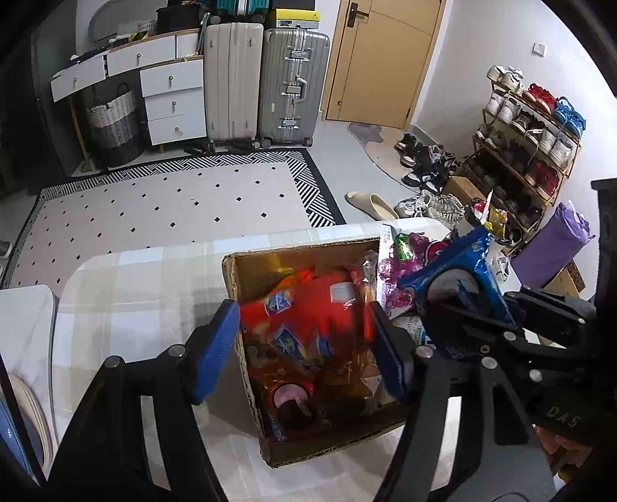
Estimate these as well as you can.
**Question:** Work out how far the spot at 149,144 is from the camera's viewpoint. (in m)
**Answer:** 1.305

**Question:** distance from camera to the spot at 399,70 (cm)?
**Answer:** 169.8

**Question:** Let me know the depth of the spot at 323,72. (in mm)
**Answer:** 1193

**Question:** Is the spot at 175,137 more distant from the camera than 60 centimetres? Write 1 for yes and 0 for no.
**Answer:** 1

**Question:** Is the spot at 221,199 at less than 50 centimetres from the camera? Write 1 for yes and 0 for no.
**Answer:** 0

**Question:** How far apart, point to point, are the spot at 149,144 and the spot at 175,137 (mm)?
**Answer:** 290

